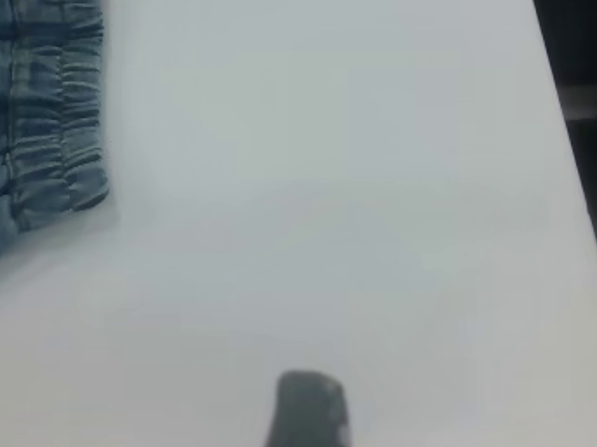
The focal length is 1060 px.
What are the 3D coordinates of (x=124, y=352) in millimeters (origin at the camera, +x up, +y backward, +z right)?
(-50, -410, -67)

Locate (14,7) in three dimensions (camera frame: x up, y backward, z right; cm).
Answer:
(9.9, -47.7, -13.0)

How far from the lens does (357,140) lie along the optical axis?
18.35 inches

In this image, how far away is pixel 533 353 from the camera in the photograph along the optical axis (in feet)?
1.388

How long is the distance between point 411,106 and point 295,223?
0.266 feet

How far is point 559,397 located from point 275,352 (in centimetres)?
10.8

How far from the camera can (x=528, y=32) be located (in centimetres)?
50.4

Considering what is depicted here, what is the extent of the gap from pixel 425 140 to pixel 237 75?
89 mm

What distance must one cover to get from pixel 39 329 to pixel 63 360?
1.7cm

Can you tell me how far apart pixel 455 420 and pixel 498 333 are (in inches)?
1.62

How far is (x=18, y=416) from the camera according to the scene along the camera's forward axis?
15.52 inches

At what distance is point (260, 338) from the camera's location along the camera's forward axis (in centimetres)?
41.6

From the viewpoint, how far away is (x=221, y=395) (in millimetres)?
404

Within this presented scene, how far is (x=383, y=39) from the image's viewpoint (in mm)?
495

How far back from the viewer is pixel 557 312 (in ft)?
1.421

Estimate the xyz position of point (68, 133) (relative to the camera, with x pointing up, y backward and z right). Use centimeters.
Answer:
(3.9, -44.8, -9.9)

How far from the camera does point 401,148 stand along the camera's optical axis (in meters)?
0.466

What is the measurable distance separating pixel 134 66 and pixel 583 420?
0.241m
